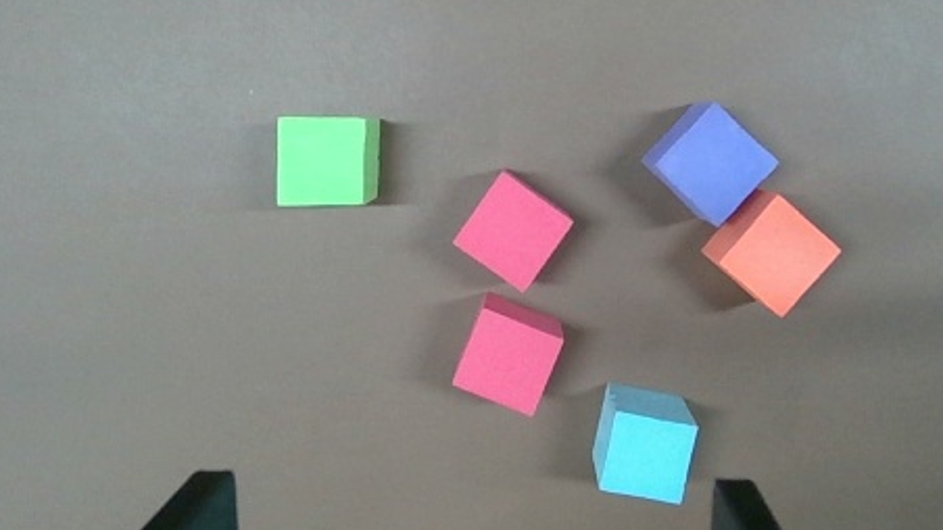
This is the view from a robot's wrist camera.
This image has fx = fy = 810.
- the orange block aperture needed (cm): 7.1
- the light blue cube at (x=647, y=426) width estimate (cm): 6.6
